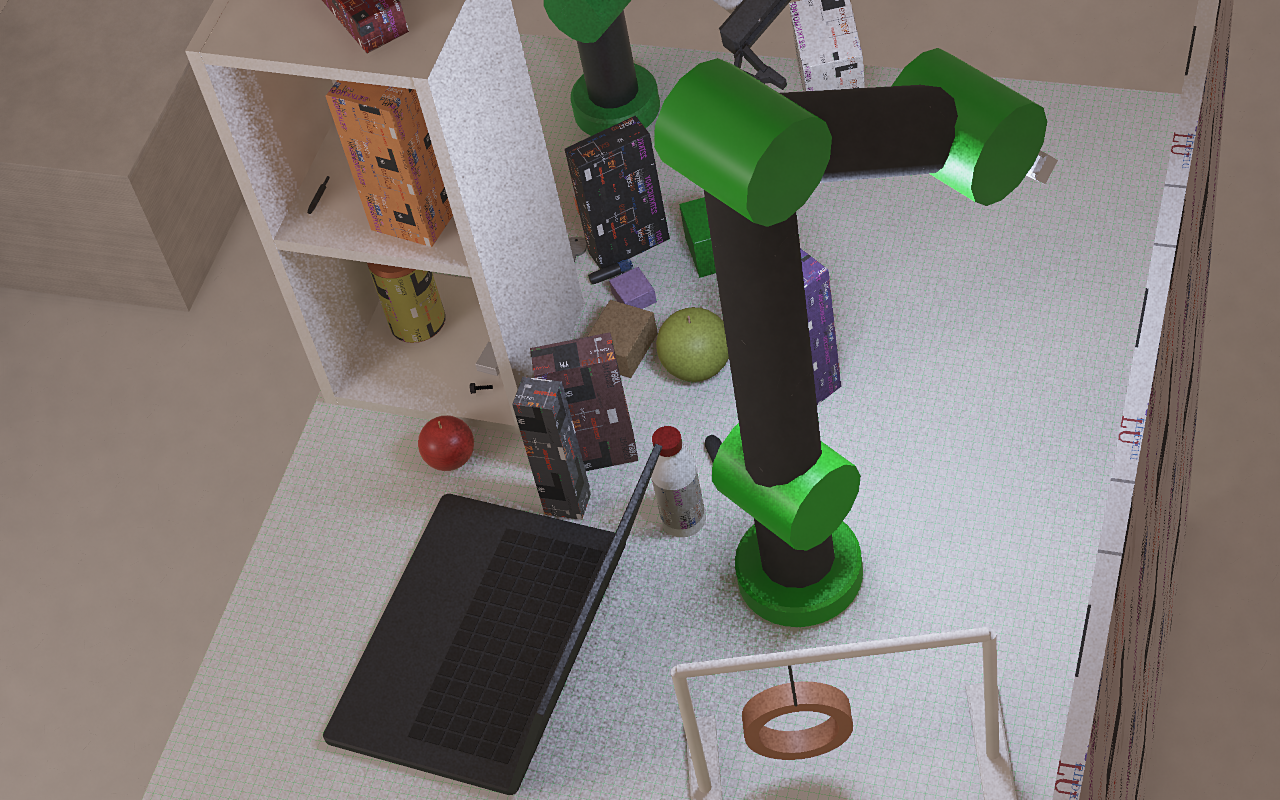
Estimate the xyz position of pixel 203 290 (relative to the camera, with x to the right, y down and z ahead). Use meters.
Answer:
(-0.758, -0.190, 3.992)

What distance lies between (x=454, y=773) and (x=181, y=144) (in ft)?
6.088

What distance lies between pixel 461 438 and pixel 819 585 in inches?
17.16

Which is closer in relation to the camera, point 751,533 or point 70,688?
point 751,533

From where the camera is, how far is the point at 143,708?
3.480 metres

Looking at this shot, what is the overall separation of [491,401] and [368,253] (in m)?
0.279

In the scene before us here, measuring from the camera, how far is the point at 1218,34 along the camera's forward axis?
7.755ft

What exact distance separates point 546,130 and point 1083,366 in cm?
74.7

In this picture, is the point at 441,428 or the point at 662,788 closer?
the point at 662,788

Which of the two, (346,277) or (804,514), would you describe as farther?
(346,277)

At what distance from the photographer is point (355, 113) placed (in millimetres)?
2229

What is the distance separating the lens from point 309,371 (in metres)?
3.846

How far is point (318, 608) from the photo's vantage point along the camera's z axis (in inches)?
96.30

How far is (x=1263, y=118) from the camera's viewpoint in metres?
3.901

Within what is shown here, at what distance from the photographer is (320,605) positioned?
8.032 feet

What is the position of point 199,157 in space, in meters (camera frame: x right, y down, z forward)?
(-0.752, -0.414, 3.924)

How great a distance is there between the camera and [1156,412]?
2.146 m
